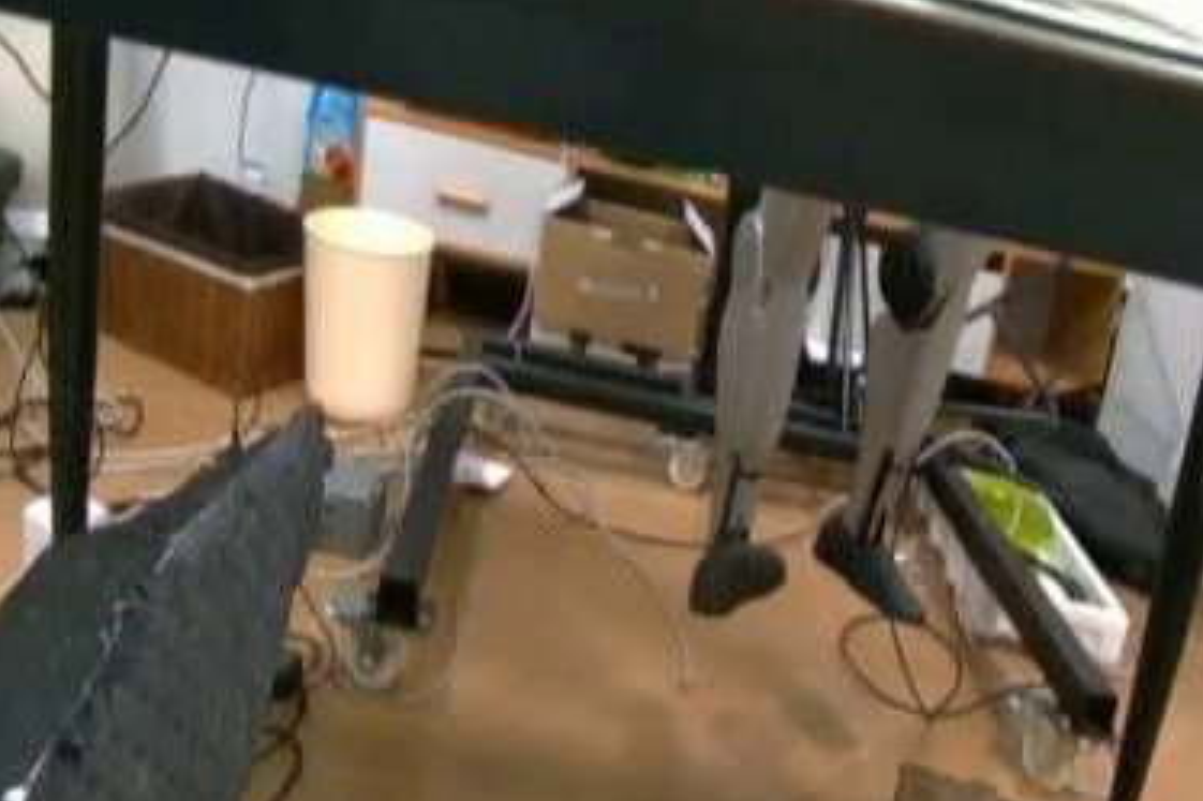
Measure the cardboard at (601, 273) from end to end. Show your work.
Actual size: about 33.8 cm
Edge pixels: (540, 261), (701, 293)
Apparent size = sqrt((701 - 540)^2 + (293 - 261)^2) = 164 px
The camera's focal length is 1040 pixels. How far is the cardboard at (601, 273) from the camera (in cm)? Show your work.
Distance = focal length * actual size / apparent size = 1040 * 33.8 / 164 = 214.3 cm
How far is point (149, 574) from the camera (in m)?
0.088
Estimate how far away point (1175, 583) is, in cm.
108.1
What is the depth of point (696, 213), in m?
2.295
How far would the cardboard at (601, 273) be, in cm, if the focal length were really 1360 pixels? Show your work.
Distance = focal length * actual size / apparent size = 1360 * 33.8 / 164 = 280.3 cm
